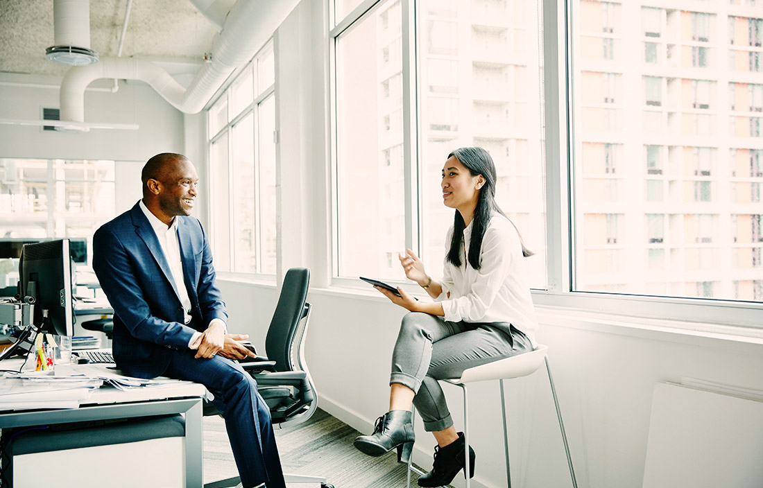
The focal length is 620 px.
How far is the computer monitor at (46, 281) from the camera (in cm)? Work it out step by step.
Edges: (51, 240), (55, 334)
Actual size ≈ 37.6 cm
Size in the image = √((55 − 51)² + (334 − 240)²) = 94 px
Depth = focal length × actual size / size in the image = 620 × 37.6 / 94 = 248.0 cm
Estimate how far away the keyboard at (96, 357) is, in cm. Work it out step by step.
Edges: (72, 354), (112, 353)
Actual size ≈ 16.3 cm
Size in the image = √((112 − 72)² + (354 − 353)²) = 40 px
Depth = focal length × actual size / size in the image = 620 × 16.3 / 40 = 252.7 cm
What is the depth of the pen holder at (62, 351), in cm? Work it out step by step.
Edges: (62, 335), (62, 364)
Actual size ≈ 12.1 cm
Size in the image = 364 − 335 = 29 px
Depth = focal length × actual size / size in the image = 620 × 12.1 / 29 = 258.7 cm
